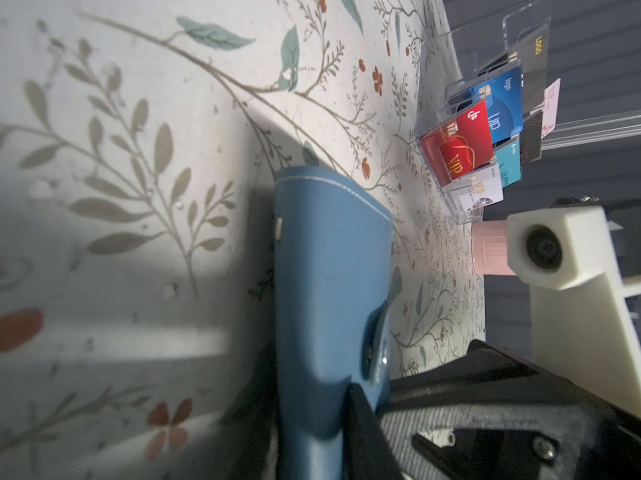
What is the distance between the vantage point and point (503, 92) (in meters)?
0.252

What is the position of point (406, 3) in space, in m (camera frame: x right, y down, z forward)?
(0.071, -0.184, 0.246)

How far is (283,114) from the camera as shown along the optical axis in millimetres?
111

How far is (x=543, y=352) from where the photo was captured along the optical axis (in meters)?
0.156

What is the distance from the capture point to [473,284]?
53.1 centimetres

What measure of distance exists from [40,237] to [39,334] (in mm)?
16

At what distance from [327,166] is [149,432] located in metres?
0.108

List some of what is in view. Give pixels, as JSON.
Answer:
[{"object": "clear rack", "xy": [525, 19]}]

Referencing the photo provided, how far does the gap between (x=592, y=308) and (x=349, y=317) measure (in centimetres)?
11.2

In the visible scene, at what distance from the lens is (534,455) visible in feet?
0.400

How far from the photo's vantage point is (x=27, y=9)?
0.051 meters

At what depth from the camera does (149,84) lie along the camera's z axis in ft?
0.226

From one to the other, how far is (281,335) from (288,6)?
0.114 m

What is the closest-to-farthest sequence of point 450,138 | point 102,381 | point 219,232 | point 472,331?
point 102,381
point 219,232
point 450,138
point 472,331

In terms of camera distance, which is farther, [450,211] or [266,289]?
[450,211]

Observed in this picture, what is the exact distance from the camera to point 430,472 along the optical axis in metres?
0.121

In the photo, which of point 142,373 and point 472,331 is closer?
point 142,373

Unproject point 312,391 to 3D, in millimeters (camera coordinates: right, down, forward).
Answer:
(-2, 37, 80)
